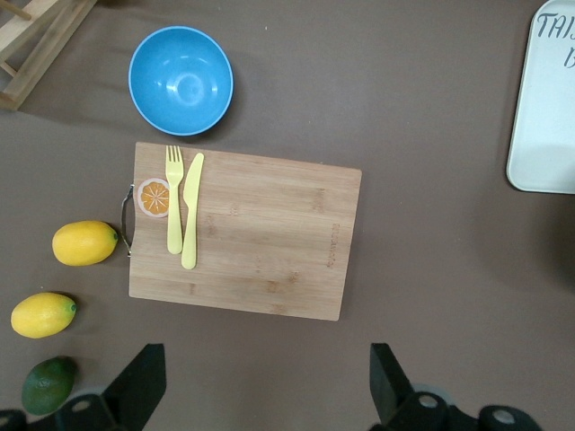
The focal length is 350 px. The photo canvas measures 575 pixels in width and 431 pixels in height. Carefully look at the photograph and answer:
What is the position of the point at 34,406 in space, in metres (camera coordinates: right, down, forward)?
(-0.381, 0.279, 0.516)

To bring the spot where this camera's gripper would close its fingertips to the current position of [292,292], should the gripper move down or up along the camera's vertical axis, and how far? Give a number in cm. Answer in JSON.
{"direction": "down", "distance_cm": 5.0}

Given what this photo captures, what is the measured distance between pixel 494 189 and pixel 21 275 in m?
0.746

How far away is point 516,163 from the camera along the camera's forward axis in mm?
517

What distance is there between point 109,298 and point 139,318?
57mm

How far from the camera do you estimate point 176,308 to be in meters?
0.552

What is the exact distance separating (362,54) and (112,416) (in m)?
0.512

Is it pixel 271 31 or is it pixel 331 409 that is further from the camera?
pixel 331 409

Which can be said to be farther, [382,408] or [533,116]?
[533,116]

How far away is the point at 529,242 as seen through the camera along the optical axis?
21.26 inches

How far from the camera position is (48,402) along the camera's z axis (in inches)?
20.46

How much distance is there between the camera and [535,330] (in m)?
0.563

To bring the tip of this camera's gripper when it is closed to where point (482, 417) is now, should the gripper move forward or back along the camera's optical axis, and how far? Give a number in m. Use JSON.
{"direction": "back", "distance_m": 0.067}

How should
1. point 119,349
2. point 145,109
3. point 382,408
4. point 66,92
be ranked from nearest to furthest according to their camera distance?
point 382,408 < point 145,109 < point 66,92 < point 119,349

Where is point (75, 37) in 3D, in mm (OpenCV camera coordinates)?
(-303, -256, 486)

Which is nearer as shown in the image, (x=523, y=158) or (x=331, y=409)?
(x=523, y=158)

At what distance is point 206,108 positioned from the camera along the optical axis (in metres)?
0.489

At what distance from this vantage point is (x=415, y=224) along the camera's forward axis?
0.534 metres

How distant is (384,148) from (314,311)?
27.0cm

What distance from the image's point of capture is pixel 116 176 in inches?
20.39

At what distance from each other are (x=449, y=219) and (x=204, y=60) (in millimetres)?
427

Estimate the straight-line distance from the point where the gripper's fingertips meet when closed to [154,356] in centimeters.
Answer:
5.2

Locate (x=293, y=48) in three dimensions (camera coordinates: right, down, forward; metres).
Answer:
(0.004, -0.242, 0.491)

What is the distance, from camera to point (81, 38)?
486 millimetres

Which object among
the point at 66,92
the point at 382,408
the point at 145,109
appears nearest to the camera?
the point at 382,408

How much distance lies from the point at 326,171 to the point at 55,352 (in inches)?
20.71

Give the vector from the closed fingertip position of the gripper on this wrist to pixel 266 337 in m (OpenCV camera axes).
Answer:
(-0.028, 0.128, 0.398)
